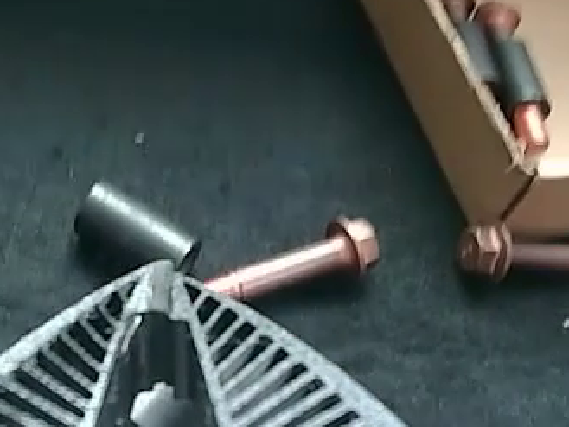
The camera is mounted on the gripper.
How far away does the loose bolt at (291,268) sit from the point where this was shot? I need it in cm.
24.4 cm
Give the depth of pixel (16,137) relative to the camera. I need it in cm.
25.1 cm
Tell me the distance from the viewpoint to pixel (538,37). I need it in cm.
36.8 cm
how far is it the loose bolt at (291,268) to pixel (538,37)
I need it in cm.
19.6 cm
Length of the straight line joining pixel (16,137) and pixel (210,90)? I need it in cm.
7.3 cm
Please report the distance between the lens and pixel (101,97). I need it in cm.
27.1 cm
